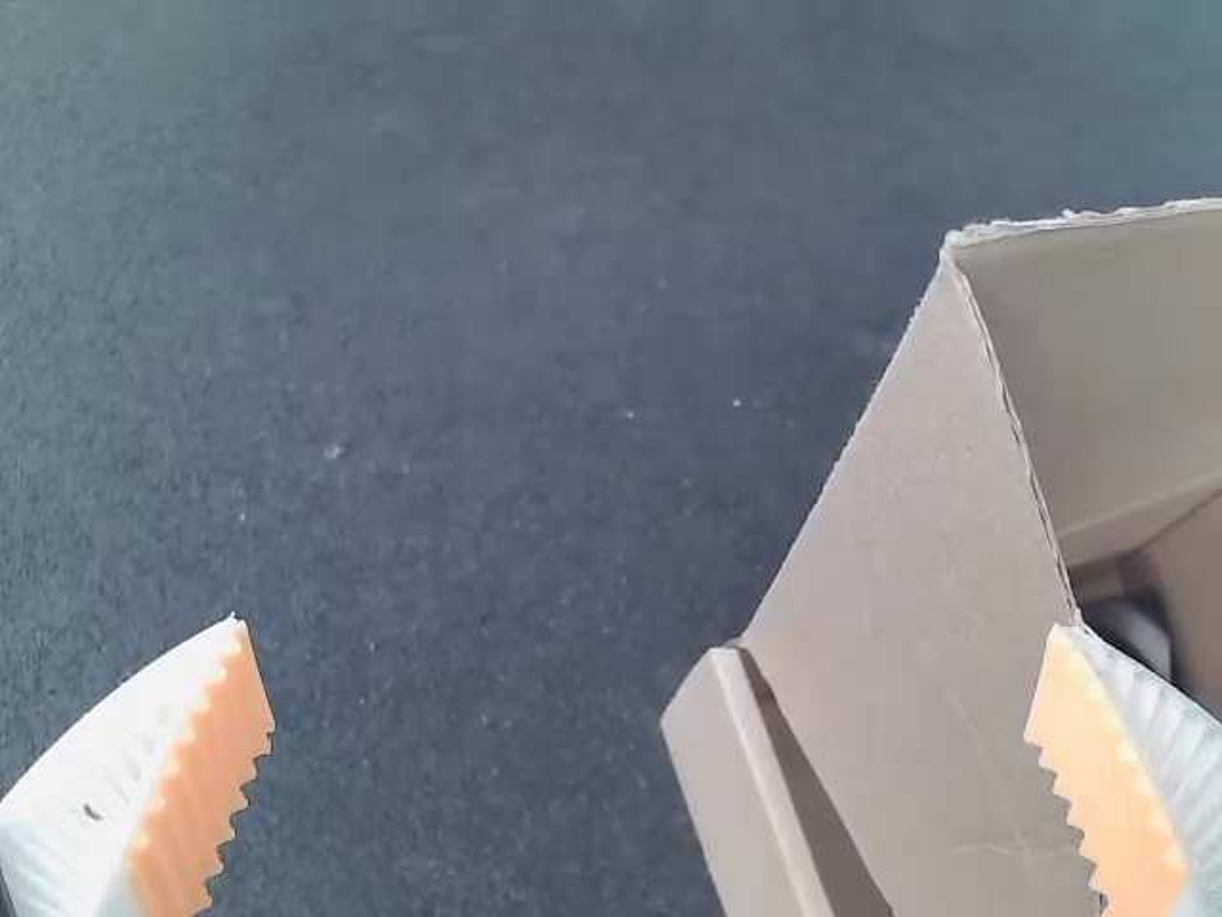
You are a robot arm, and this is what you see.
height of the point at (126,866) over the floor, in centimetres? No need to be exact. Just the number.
20

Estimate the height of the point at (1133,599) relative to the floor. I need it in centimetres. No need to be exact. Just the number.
2

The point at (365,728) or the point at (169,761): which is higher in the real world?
point at (169,761)

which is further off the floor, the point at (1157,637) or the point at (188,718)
point at (188,718)

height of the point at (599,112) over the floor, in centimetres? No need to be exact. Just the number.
0

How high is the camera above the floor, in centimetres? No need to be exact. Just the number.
30

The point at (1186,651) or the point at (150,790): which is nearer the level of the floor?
point at (1186,651)

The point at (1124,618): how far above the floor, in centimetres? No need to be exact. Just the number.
2

